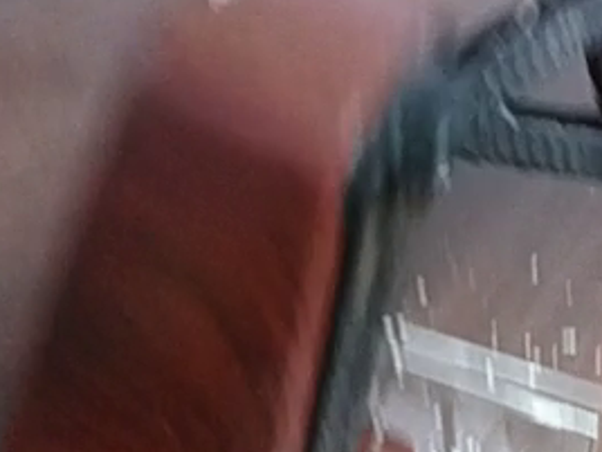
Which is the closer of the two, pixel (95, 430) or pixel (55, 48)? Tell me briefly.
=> Between pixel (55, 48) and pixel (95, 430), the nearer to the camera turns out to be pixel (95, 430).
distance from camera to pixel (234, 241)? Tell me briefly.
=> Pixel (234, 241) is at a depth of 7.8 cm.
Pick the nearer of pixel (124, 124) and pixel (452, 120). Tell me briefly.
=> Comparing pixel (124, 124) with pixel (452, 120), the nearer to the camera is pixel (124, 124).
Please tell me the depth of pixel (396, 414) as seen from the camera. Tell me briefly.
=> The camera is separated from pixel (396, 414) by 27.7 cm.
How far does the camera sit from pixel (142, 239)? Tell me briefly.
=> From the lens, pixel (142, 239) is about 8.4 cm away.
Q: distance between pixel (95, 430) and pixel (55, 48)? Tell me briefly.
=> distance from pixel (95, 430) to pixel (55, 48) is roughly 31.0 cm
